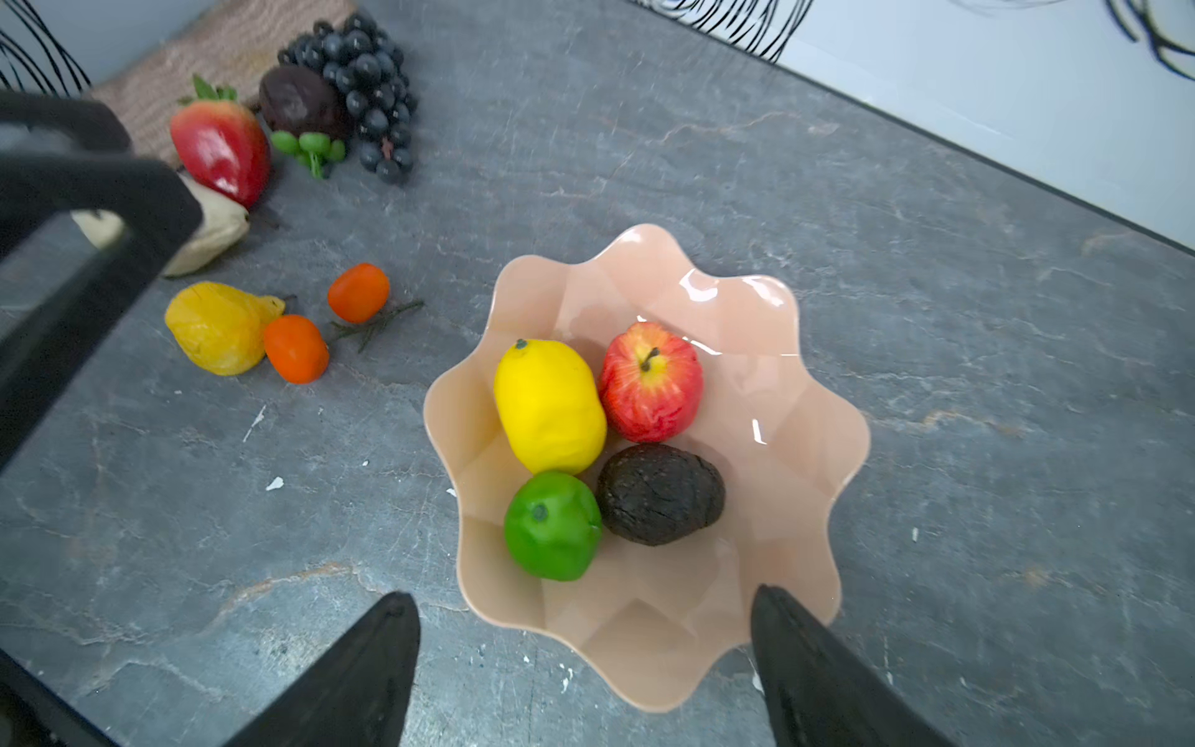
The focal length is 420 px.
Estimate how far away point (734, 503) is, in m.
0.274
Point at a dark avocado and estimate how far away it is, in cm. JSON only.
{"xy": [661, 491], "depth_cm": 23.0}
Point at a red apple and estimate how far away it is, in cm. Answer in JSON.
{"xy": [653, 382], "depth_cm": 24.2}
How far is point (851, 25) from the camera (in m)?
0.439
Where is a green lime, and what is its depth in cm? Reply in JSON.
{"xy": [554, 517], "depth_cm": 19.8}
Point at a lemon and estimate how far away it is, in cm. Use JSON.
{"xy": [545, 393], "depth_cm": 21.9}
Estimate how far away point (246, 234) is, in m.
0.336
